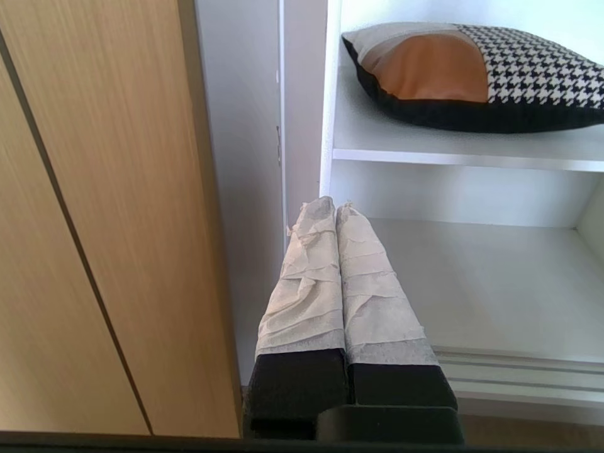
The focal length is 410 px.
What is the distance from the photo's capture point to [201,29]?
0.43 meters

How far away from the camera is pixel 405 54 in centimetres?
65.1

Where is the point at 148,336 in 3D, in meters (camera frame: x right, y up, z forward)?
(-0.217, -0.155, 0.572)

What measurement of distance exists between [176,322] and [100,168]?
23.8cm

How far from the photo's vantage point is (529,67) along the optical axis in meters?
0.65

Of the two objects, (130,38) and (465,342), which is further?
(465,342)

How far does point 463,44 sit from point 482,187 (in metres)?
0.60

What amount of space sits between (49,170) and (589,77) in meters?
0.75

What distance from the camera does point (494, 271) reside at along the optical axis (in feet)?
3.53

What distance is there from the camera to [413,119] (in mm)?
653

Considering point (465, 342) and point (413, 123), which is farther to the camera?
point (465, 342)

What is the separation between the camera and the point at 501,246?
1159 millimetres

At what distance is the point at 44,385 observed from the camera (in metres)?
0.65

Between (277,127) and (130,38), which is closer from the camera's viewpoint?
(130,38)

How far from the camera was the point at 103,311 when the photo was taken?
549mm

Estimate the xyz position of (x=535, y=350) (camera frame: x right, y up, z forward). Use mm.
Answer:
(499, -265, 884)

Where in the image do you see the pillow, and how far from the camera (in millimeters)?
(486,75), 641 millimeters

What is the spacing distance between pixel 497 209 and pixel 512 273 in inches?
9.04
